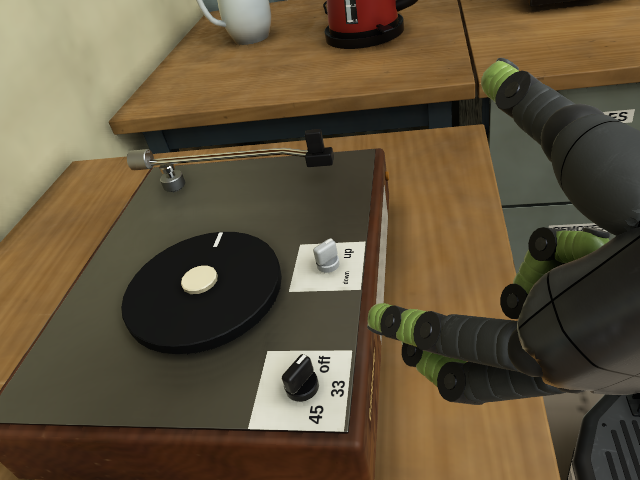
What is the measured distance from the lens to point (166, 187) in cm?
65.5

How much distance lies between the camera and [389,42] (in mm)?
1162

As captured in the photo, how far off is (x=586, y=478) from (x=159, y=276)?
92.0 cm

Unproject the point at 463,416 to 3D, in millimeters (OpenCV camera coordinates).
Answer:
(123, 152, 458)

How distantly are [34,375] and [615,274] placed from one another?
1.530 ft

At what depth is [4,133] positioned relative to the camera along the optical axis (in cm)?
82.9

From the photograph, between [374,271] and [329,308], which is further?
[374,271]

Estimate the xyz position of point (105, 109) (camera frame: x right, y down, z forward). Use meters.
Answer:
(-0.440, -0.268, 1.092)

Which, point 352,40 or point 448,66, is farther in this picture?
point 352,40

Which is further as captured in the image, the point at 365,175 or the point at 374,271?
the point at 365,175

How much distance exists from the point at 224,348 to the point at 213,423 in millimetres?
70

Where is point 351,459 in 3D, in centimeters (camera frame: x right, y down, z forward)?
(2.2, 15.3, 37.2)

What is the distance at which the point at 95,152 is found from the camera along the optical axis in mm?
1052

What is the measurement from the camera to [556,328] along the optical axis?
15.7 cm

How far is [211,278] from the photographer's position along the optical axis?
488 millimetres

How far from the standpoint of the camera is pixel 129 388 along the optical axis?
43.1 cm

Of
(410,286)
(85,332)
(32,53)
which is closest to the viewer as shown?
(85,332)

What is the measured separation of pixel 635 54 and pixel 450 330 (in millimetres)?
944

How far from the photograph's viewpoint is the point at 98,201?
2.784 ft

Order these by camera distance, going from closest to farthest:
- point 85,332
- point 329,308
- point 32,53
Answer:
1. point 329,308
2. point 85,332
3. point 32,53

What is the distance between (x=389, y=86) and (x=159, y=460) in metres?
0.779

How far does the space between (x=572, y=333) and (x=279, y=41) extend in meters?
1.259

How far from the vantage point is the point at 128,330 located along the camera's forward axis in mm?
483
